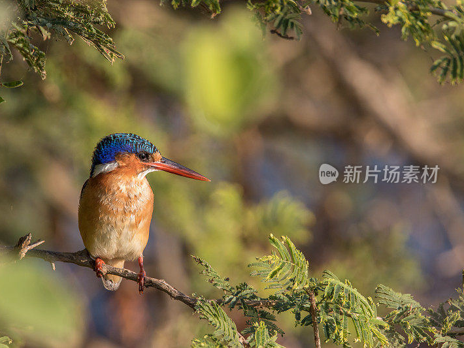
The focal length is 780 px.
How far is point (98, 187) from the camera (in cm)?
48.8
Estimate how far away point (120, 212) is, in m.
0.495
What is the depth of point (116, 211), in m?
0.494
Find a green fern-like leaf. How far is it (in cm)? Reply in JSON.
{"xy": [282, 266], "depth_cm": 38.3}
